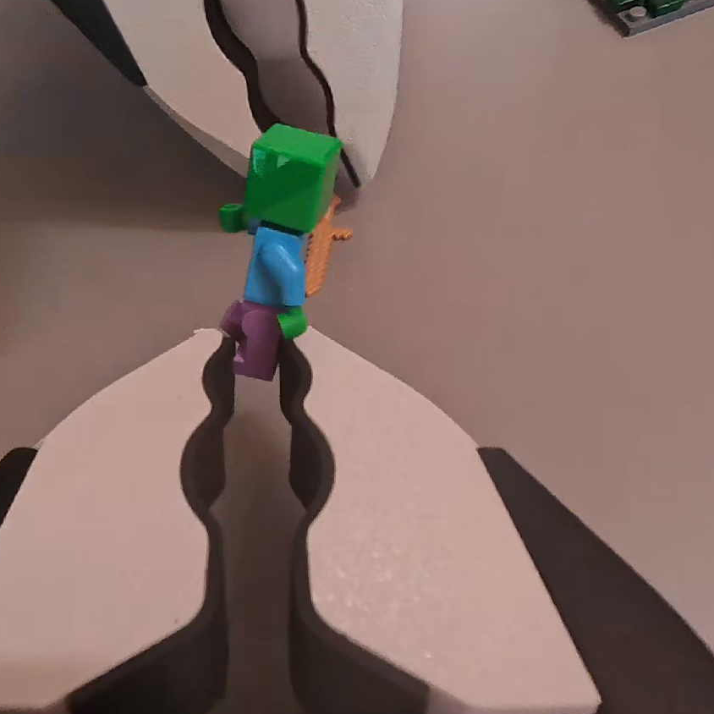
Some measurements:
Input: Tell me the distance between the camera and point x=180, y=533. Round it.
Output: Point x=180, y=533 has a depth from the camera of 8 cm.
Input: Depth of point x=304, y=405 from the viewer? Round it.
Output: The estimated depth of point x=304, y=405 from the camera is 10 cm.
Input: Estimate how far from the lens point x=562, y=233 is. Round it.
Output: The distance between the lens and point x=562, y=233 is 19 cm.
Input: Point x=162, y=646 to point x=358, y=612, how far? Round it.
Output: The segment joining point x=162, y=646 and point x=358, y=612 has a length of 2 cm.
